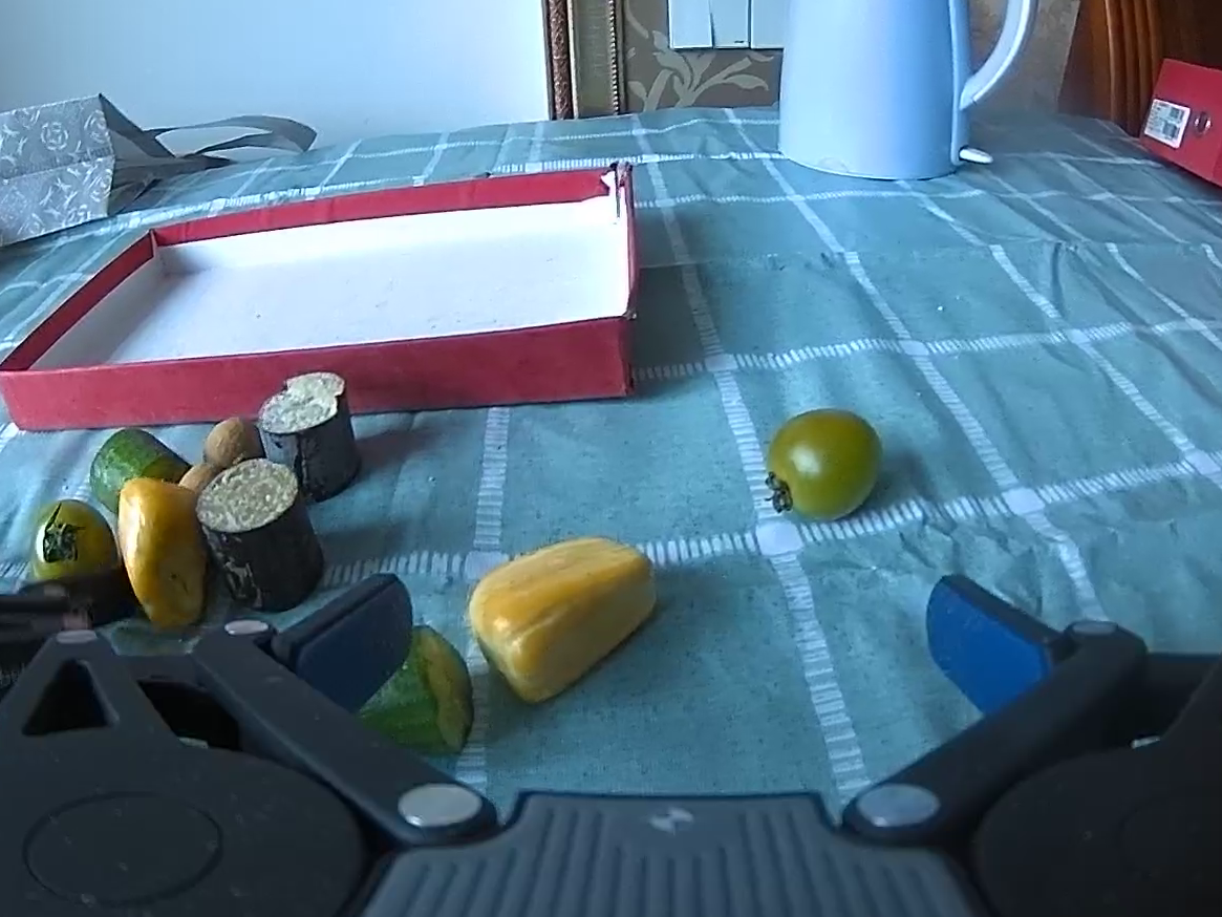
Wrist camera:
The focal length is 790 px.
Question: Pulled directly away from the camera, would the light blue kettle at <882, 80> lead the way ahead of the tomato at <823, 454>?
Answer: yes

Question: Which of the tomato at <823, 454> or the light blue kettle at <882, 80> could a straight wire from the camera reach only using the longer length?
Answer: the light blue kettle

